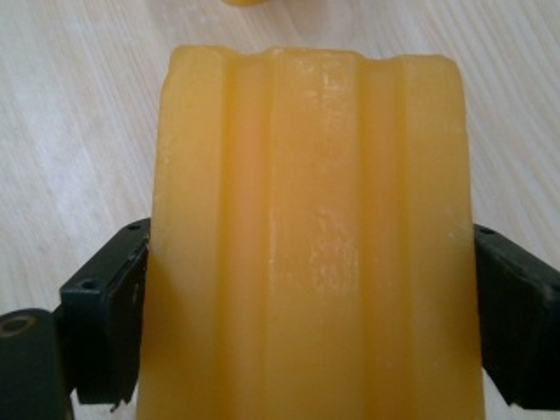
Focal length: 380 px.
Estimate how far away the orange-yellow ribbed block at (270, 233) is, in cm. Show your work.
Real span ≈ 6.7 cm
Endpoints: (153, 233), (471, 233)
Apparent span = 471 − 153 = 318 px
Distance = focal length × real span / apparent span = 380 × 6.7 / 318 = 8.0 cm
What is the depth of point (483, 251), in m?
0.078
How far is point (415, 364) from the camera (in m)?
0.074
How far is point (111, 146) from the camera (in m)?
0.160
